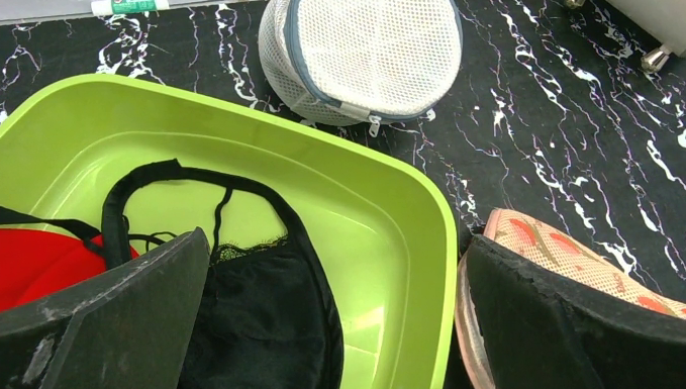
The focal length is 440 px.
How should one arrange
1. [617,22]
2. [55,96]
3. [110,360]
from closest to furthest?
[110,360], [55,96], [617,22]

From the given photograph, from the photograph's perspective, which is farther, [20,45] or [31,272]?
[20,45]

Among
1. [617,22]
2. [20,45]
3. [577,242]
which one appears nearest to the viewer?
[577,242]

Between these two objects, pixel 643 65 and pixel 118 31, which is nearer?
pixel 118 31

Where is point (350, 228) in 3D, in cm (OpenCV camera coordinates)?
(0.6, 3.1, 39.7)

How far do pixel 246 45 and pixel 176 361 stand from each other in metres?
0.42

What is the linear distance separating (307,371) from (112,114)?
0.873 feet

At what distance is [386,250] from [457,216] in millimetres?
82

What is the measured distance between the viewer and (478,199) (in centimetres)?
43.3

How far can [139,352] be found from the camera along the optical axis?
0.10 meters

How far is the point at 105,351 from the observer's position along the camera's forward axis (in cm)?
8.7

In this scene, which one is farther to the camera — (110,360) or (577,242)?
(577,242)

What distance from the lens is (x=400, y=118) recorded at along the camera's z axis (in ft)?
1.19

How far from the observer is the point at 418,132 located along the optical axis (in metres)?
0.46

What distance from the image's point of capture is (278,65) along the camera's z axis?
400 mm

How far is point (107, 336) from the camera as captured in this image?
0.09m

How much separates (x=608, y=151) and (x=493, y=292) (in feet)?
1.45

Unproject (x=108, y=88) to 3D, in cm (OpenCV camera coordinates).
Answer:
(-18.9, -8.6, 34.8)

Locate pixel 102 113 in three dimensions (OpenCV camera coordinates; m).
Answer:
(-0.204, -0.069, 0.367)

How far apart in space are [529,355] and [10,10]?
0.58 meters

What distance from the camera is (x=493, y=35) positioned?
0.53 metres

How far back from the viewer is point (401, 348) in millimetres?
346

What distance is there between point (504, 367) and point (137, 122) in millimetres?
362
